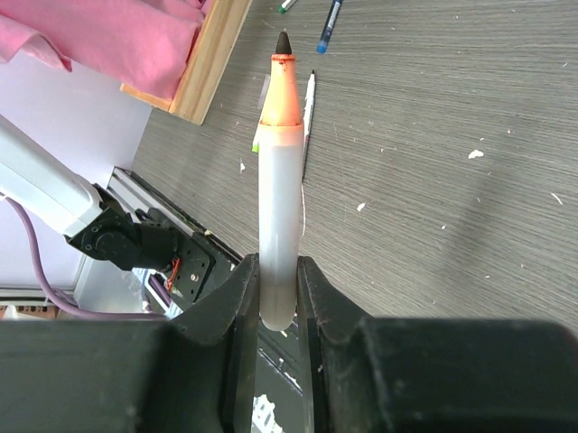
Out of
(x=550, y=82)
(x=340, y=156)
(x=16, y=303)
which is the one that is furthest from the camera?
(x=16, y=303)

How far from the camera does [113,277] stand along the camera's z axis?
652mm

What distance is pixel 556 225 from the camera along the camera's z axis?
23.7 centimetres

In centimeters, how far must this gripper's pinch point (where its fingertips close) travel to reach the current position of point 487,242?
19.1

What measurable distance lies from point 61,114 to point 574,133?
728mm

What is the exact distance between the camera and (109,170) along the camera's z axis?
2.397 feet

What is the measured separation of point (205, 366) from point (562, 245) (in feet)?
0.884

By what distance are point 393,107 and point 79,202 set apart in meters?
0.343

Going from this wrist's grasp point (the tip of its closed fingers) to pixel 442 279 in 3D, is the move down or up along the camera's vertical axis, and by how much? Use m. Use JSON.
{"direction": "down", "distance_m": 0.029}

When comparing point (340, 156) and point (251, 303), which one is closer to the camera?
point (251, 303)

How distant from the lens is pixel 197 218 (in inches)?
20.19

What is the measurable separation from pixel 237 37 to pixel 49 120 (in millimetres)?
374

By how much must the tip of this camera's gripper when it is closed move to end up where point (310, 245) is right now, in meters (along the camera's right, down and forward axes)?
(0.029, 0.009, 0.221)

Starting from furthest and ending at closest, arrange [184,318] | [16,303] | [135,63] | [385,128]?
[16,303]
[135,63]
[385,128]
[184,318]

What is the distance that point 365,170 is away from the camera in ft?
1.127

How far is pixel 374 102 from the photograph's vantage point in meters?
0.351

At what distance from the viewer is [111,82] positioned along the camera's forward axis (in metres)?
0.662

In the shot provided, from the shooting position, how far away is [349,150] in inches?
14.17

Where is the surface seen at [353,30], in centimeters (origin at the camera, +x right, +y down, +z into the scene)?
(7.6, -20.8, 38.4)

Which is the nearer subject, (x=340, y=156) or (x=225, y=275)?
(x=340, y=156)

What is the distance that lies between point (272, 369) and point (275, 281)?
279 millimetres

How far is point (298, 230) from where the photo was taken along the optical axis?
0.123 metres

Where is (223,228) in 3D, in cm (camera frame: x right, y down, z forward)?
(-8.0, 1.1, 47.1)

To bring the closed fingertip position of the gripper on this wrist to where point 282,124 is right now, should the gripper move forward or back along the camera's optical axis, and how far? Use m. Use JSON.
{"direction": "back", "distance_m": 0.043}

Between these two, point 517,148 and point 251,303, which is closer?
point 251,303

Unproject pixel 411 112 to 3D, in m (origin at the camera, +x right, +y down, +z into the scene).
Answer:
(0.116, -0.099, 0.323)

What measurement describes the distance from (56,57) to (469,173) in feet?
1.425
